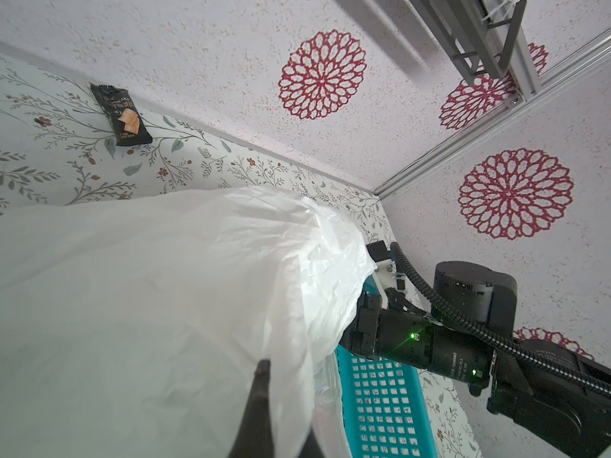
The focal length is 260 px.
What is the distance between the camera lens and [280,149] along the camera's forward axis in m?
0.630

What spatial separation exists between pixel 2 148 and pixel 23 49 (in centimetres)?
17.7

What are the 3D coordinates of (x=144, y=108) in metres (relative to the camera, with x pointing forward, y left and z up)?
(0.392, 0.265, 0.185)

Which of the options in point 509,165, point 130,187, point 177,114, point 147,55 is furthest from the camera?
point 509,165

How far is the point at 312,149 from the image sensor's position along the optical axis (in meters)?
0.670

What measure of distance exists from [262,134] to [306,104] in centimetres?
11.6

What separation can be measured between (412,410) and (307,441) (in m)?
0.387

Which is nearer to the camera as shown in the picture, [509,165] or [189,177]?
[189,177]

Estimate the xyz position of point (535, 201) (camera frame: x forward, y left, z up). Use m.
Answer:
(0.671, -0.540, 0.061)

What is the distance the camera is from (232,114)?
50.9 centimetres

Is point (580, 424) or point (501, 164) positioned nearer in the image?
point (580, 424)

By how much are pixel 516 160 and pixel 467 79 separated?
1.136ft

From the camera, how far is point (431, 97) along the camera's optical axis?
635 millimetres

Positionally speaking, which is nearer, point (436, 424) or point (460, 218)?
point (436, 424)

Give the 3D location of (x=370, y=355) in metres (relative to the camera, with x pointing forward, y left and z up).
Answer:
(0.295, -0.070, -0.133)

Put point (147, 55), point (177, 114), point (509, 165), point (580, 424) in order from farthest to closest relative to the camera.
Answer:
point (509, 165)
point (177, 114)
point (147, 55)
point (580, 424)

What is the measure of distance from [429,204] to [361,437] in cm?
64.8

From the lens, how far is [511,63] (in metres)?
0.560

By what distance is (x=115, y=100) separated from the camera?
32.6 cm

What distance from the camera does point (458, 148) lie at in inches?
30.62

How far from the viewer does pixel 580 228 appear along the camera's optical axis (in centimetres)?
61.7

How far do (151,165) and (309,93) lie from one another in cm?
33.7

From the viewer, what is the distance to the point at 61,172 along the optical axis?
0.271 metres
